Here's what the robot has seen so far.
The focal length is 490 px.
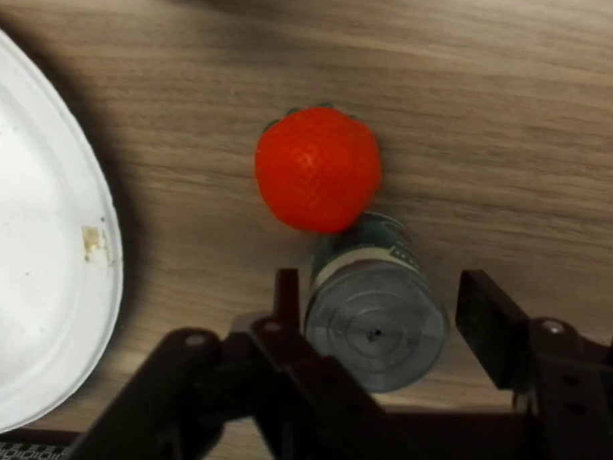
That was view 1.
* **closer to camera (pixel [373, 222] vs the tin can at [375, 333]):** the tin can at [375, 333]
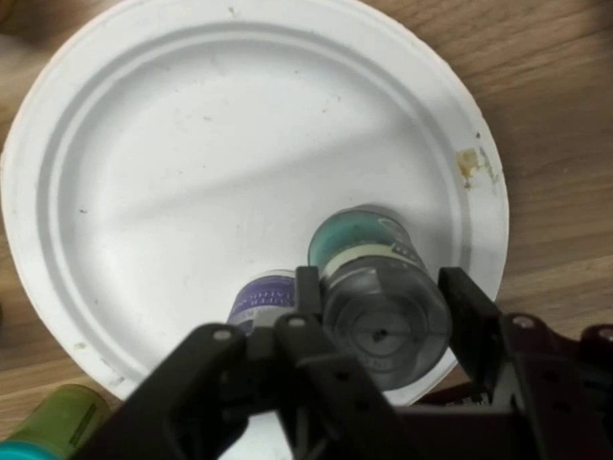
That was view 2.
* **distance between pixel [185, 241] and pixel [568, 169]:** 17.1 centimetres
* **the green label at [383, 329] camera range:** 15.5 centimetres
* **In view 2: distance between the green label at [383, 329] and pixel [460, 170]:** 7.6 centimetres
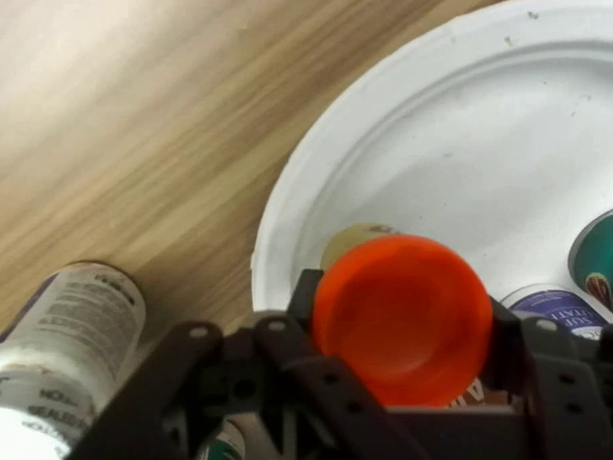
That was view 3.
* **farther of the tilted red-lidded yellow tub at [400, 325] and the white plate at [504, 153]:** the white plate
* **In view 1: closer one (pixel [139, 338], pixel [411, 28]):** pixel [411, 28]
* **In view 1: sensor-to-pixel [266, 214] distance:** 21.1 centimetres
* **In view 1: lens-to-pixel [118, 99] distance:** 19.9 centimetres
